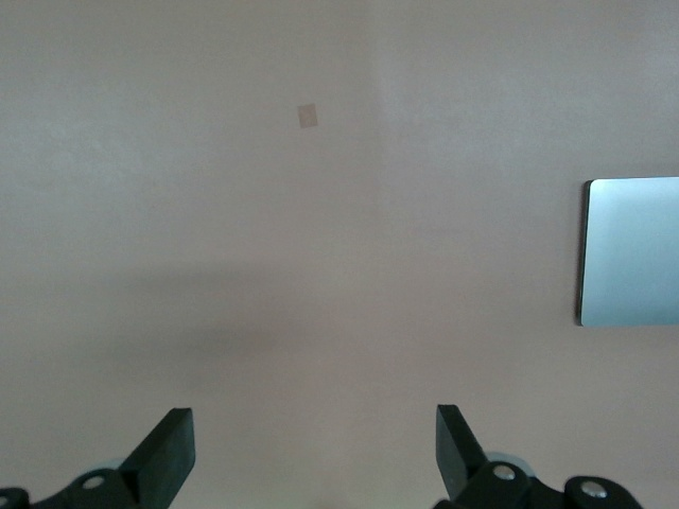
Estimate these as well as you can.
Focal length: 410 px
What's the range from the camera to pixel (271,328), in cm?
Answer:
It's about 60.5 cm away.
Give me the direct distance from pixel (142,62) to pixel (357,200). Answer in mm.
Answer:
The distance is about 342 mm.
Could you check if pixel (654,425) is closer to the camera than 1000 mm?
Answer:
Yep
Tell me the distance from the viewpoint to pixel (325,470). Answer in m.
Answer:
I'd estimate 0.642 m.
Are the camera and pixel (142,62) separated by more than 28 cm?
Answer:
Yep
